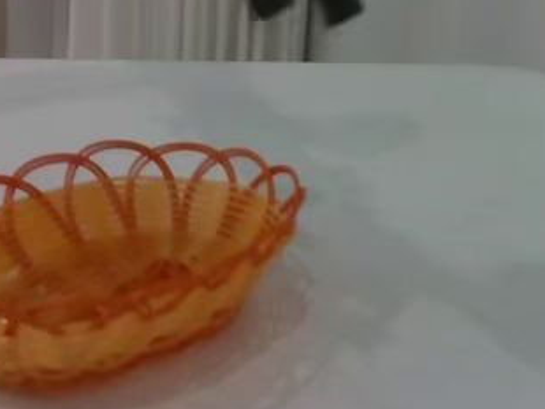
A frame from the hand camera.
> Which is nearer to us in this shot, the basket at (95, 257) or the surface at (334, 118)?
It's the basket at (95, 257).
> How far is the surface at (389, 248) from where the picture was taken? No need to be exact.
Depth: 52 centimetres.
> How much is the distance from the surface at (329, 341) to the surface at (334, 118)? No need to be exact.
31 centimetres or so.
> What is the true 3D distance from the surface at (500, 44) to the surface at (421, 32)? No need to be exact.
Around 22 centimetres, point to point.
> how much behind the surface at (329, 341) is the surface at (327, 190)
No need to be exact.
By about 16 centimetres.
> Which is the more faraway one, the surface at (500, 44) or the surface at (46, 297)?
Probably the surface at (500, 44).
